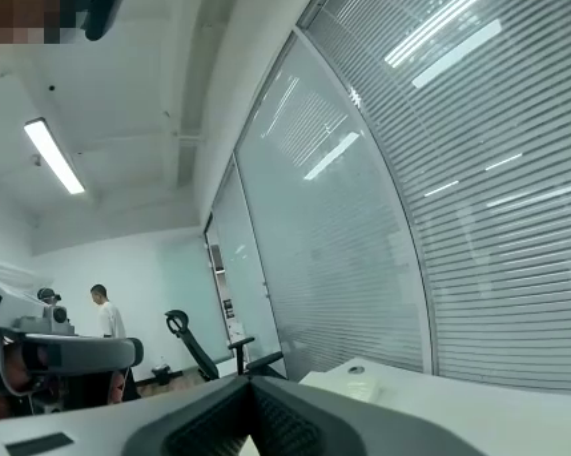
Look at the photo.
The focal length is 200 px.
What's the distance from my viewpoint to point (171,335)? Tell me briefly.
From the lens, point (171,335) is about 2.40 meters away.
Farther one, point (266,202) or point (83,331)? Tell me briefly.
Looking at point (266,202) and point (83,331), the one further back is point (83,331).
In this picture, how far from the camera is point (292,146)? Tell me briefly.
Point (292,146) lies at roughly 1.04 meters from the camera.
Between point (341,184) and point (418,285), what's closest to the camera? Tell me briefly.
Weighing point (341,184) against point (418,285) for camera distance, the nearer is point (418,285).
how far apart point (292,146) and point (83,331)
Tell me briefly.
The Euclidean distance from point (292,146) to point (83,331) measures 3.57 meters.
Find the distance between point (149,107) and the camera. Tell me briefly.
The camera sees point (149,107) at a depth of 1.96 meters.
